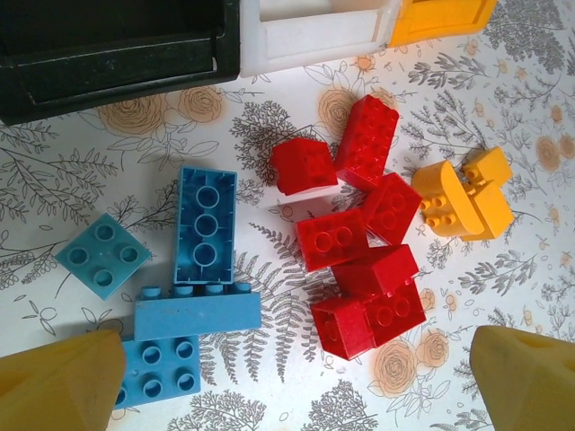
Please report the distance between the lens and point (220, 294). 18.6 centimetres
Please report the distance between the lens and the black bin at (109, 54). 16.4 centimetres
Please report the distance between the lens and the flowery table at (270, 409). 21.6 centimetres
